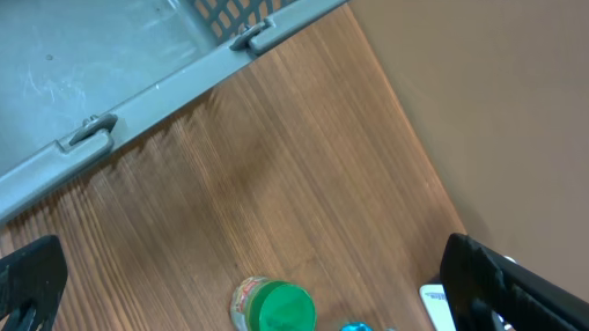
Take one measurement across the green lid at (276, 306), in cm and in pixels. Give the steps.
Real size ≈ 6.6 cm
Endpoints: (251, 306), (314, 306)
Apparent size = 314 - 251 = 63 px
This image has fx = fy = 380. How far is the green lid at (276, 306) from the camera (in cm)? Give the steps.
Distance from the camera = focal length * real size / apparent size = 380 * 6.6 / 63 = 39.8 cm
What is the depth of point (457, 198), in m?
0.639
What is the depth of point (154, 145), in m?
0.454
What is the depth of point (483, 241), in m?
0.627
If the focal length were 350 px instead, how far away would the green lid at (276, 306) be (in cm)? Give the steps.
Distance from the camera = focal length * real size / apparent size = 350 * 6.6 / 63 = 36.7 cm
